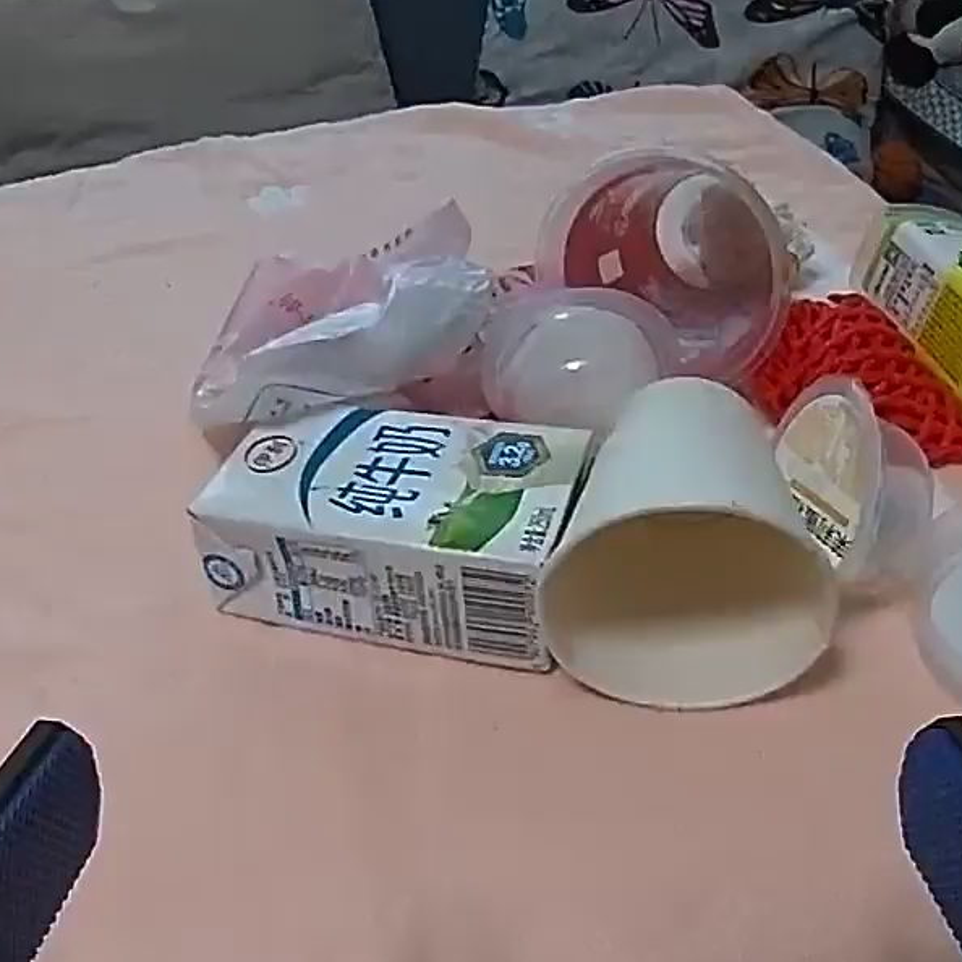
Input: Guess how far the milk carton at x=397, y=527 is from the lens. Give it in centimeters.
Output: 26.4 centimeters
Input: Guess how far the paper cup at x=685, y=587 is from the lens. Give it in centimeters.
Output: 25.6 centimeters
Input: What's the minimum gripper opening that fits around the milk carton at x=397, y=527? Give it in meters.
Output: 0.071 meters
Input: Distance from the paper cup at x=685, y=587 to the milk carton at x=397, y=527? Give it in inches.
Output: 3.1 inches
